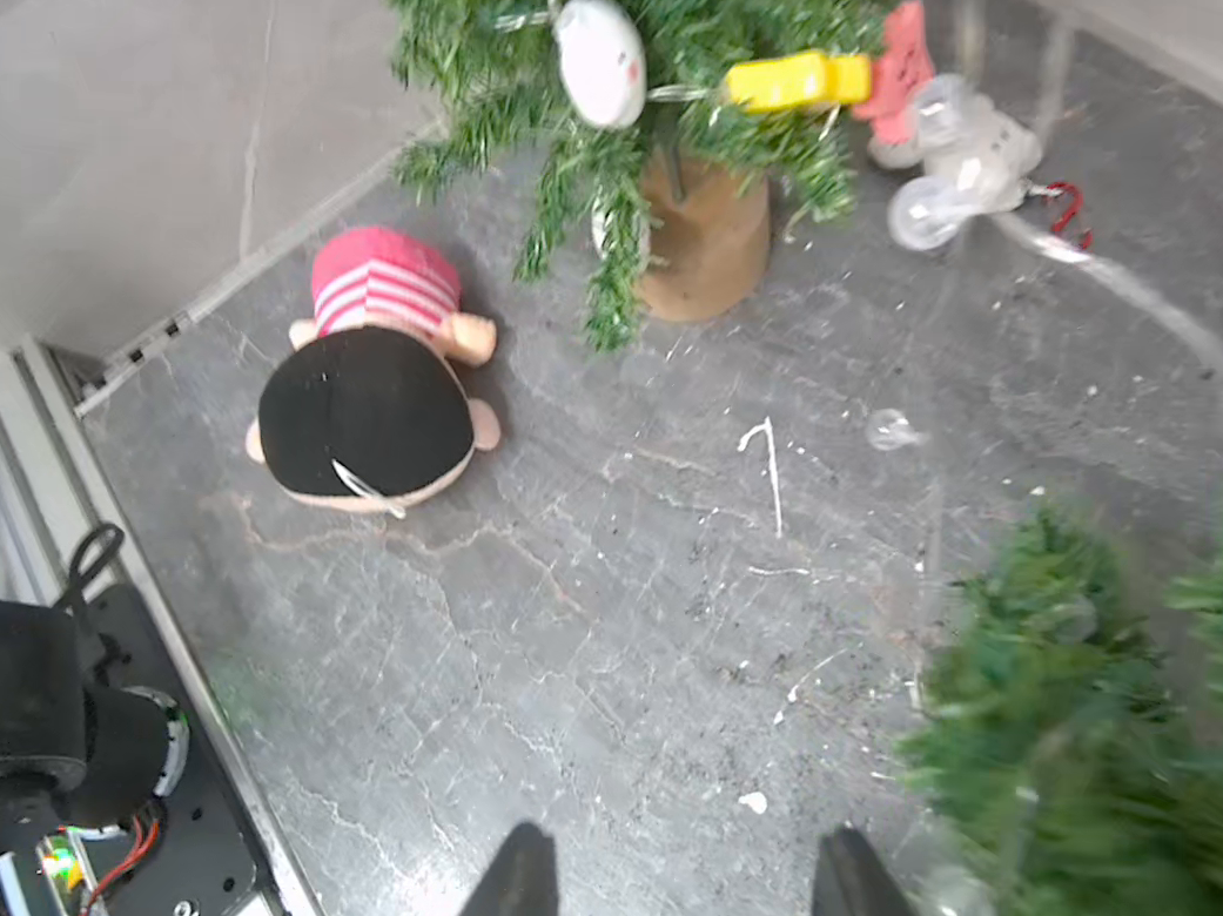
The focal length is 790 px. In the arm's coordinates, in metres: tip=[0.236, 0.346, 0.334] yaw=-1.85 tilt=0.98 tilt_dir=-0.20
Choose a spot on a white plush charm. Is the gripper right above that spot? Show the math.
White plush charm: pixel (598, 40)
Spot straight below the gripper: (773, 881)
Offset right in the image ≈ -0.047 m
Offset up in the image ≈ 0.248 m
Image right, in the arm's axes = (cos(yaw), sin(yaw)) = (cos(-1.85), sin(-1.85)) = (-0.276, -0.961)
Image up, in the arm's axes = (-sin(yaw), cos(yaw)) = (0.961, -0.276)
Move = offset right × image right + offset up × image up = -0.047 × (-0.276, -0.961) + 0.248 × (0.961, -0.276) = (0.251, -0.023) m
New position = tip + move = (0.236, 0.346) + (0.251, -0.023) = (0.487, 0.323) m
Distance to move = √(0.251² + (-0.023)²) = 0.252 m
Lined up (within 0.02 m)? 0.252 ≥ 0.02, so no
